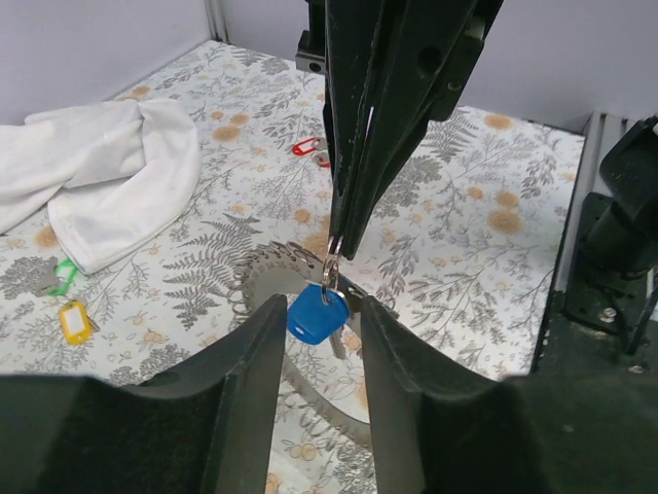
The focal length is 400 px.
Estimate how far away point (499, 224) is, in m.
0.47
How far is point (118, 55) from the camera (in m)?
0.68
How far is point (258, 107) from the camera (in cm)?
63.8
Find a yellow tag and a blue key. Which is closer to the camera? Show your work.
Yellow tag: pixel (74, 319), depth ≈ 38.6 cm
Blue key: pixel (314, 319), depth ≈ 16.8 cm
Comparison: 16.8 < 38.6
Closer: blue key
